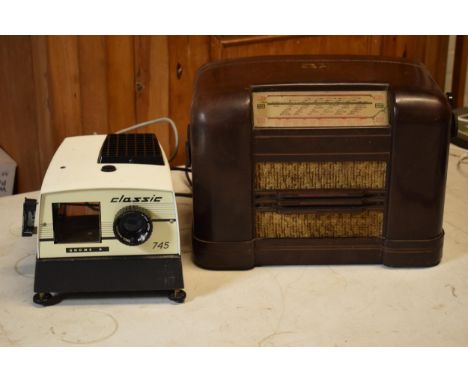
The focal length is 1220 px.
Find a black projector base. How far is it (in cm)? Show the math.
Position in the image: (107, 277)
Endpoints: (35, 279), (181, 273)
Apparent size = √((181 − 35)² + (279 − 273)²) = 146 px
Actual size ≈ 20.0 cm
Distance from the camera = focal length × actual size ÷ apparent size = 1220 × 20.0 ÷ 146 = 167.1 cm
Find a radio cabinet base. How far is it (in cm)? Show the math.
Position in the image: (317, 253)
Endpoints: (195, 253), (441, 251)
Apparent size = √((441 − 195)² + (253 − 251)²) = 246 px
Actual size ≈ 35.9 cm
Distance from the camera = focal length × actual size ÷ apparent size = 1220 × 35.9 ÷ 246 = 178.0 cm
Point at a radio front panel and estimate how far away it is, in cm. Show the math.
Position in the image: (326, 171)
Endpoints: (316, 237), (322, 91)
Apparent size = √((322 − 316)² + (237 − 91)²) = 146 px
Actual size ≈ 20.8 cm
Distance from the camera = focal length × actual size ÷ apparent size = 1220 × 20.8 ÷ 146 = 173.8 cm
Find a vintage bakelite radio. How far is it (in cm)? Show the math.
Position in the image: (318, 162)
Endpoints: (192, 164), (446, 160)
Apparent size = √((446 − 192)² + (164 − 160)²) = 254 px
Actual size ≈ 36.2 cm
Distance from the camera = focal length × actual size ÷ apparent size = 1220 × 36.2 ÷ 254 = 173.9 cm
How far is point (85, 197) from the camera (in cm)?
163.7
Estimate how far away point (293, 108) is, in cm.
171.7
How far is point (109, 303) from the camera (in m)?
1.69
